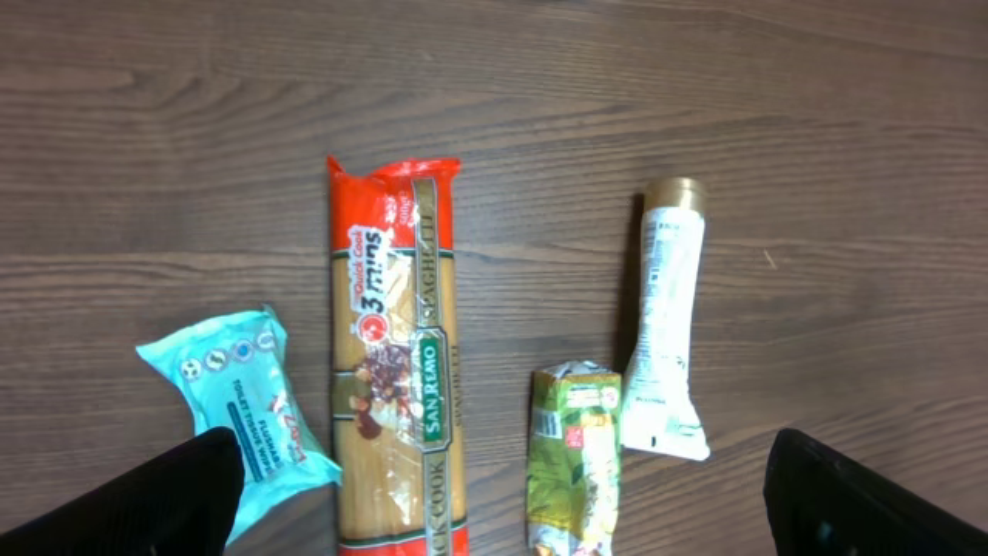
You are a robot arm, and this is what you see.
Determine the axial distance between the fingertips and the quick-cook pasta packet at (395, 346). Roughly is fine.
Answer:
Around 20cm
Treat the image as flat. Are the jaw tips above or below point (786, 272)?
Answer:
Below
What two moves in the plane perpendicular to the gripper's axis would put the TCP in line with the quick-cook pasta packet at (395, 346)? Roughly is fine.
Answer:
6cm to the left and 11cm down
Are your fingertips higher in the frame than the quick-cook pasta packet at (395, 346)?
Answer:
No
